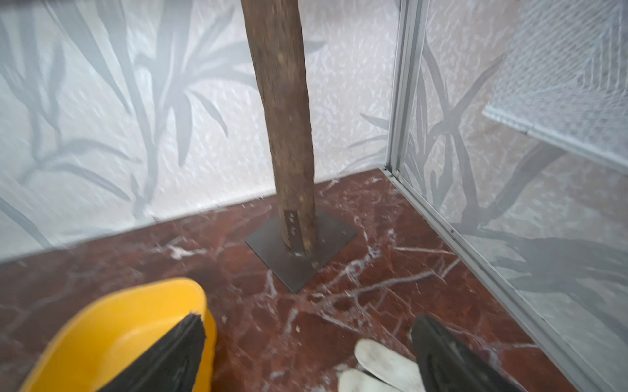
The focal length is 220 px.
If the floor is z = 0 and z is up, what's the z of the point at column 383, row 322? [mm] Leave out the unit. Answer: 0
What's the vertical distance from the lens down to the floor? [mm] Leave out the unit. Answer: 294
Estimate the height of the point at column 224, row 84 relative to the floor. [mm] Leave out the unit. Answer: 211
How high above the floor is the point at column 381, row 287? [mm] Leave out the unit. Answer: 0
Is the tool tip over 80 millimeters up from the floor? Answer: Yes.
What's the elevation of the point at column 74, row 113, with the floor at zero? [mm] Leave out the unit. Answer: 214
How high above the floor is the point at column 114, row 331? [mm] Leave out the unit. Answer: 25
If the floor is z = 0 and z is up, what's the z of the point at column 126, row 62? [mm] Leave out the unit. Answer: 267
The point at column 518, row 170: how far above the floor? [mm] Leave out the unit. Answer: 104
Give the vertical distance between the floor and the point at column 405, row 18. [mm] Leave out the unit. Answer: 255
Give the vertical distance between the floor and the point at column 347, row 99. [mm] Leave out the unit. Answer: 142
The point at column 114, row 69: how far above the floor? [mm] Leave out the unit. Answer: 261
